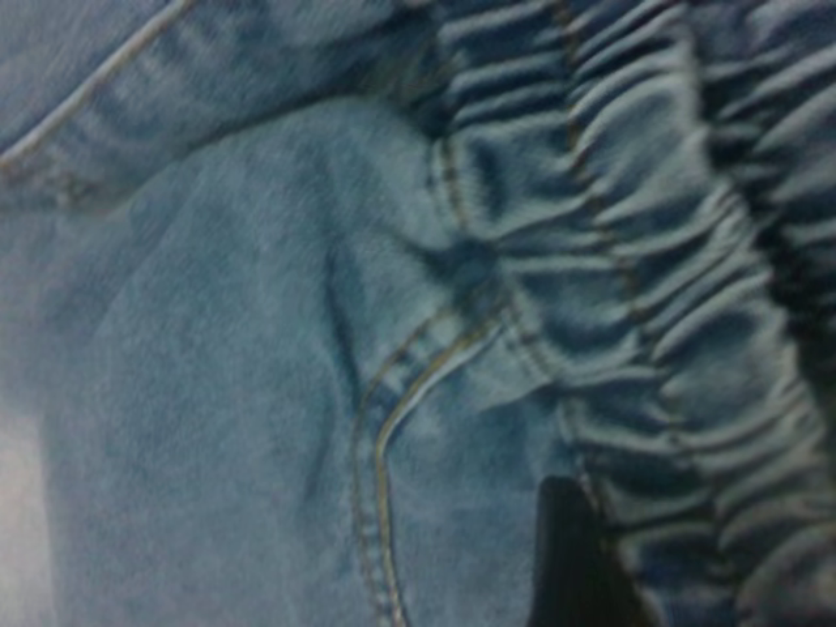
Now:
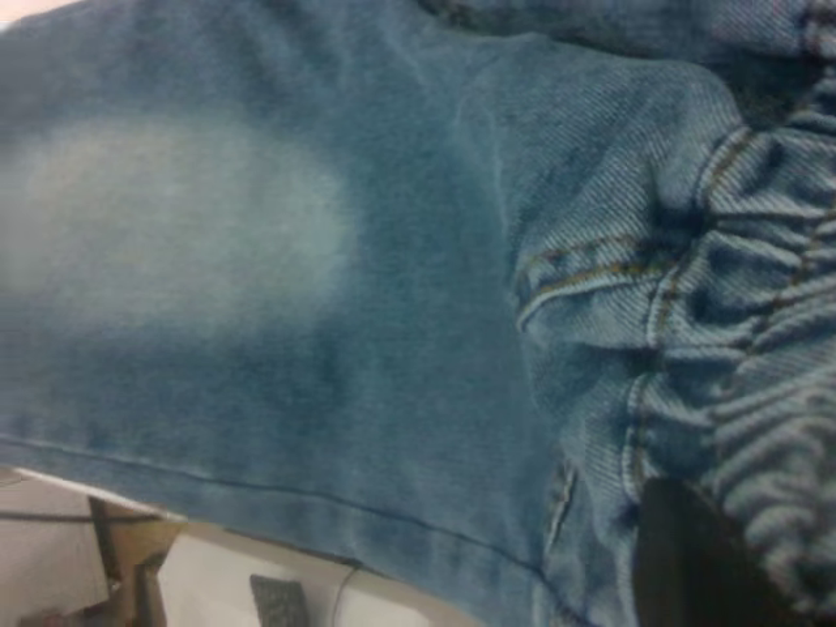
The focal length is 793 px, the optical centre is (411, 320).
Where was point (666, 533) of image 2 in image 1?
on the gripper
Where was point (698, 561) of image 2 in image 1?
on the gripper
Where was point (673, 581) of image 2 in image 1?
on the gripper
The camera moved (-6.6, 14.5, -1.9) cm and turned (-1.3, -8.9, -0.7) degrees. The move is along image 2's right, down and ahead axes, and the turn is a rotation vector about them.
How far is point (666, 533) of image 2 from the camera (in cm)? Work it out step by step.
Match in image 1: it moves with the camera, so can't triangulate
Depth by eye ~ 10.4 cm
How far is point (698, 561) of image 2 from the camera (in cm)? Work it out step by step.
Match in image 1: it moves with the camera, so can't triangulate
Depth by eye ~ 9.6 cm
